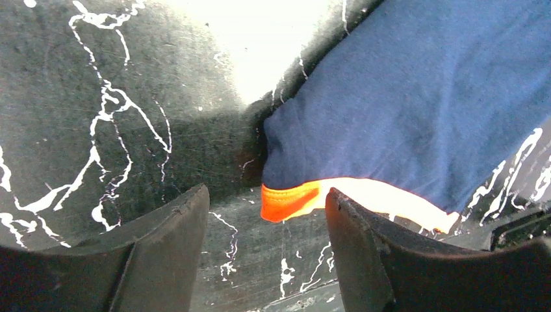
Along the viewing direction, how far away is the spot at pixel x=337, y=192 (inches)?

5.3 in

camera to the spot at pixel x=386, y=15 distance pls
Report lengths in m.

0.143 m

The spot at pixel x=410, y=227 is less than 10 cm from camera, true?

no

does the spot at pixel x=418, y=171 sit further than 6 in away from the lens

yes

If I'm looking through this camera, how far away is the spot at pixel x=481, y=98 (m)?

0.191 m

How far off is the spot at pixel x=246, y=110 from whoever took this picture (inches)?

5.7 in

